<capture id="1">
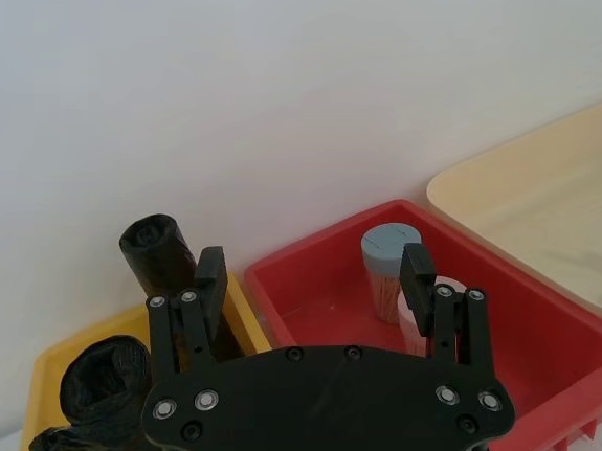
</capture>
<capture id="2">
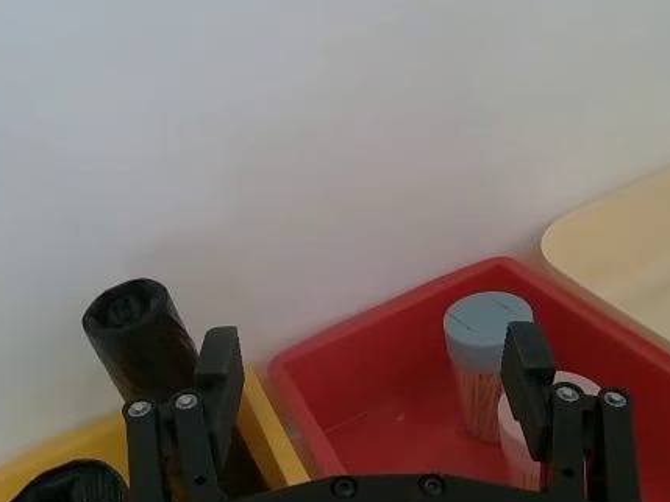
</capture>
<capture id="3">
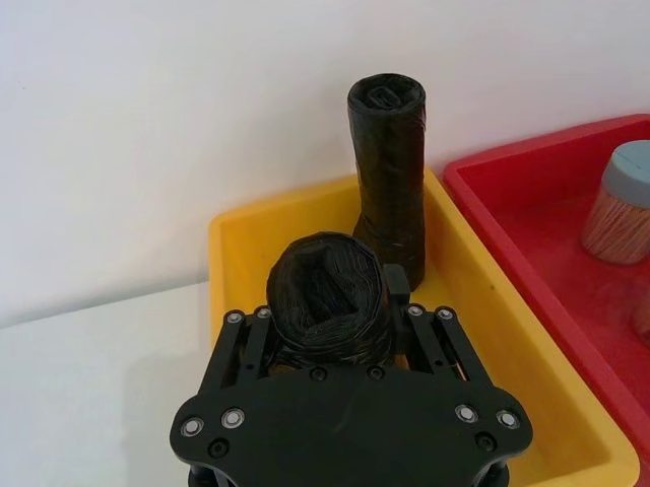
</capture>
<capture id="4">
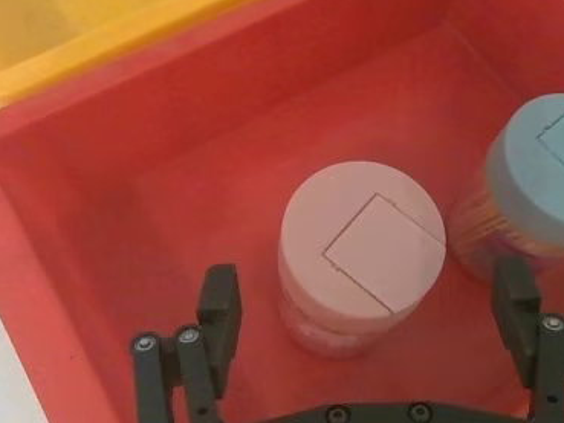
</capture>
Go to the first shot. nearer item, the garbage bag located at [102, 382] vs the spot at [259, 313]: garbage bag located at [102, 382]
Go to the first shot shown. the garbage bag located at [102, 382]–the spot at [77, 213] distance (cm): 19.2
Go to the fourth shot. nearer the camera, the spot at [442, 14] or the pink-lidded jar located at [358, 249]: pink-lidded jar located at [358, 249]
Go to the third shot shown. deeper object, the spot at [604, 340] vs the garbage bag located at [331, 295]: spot at [604, 340]
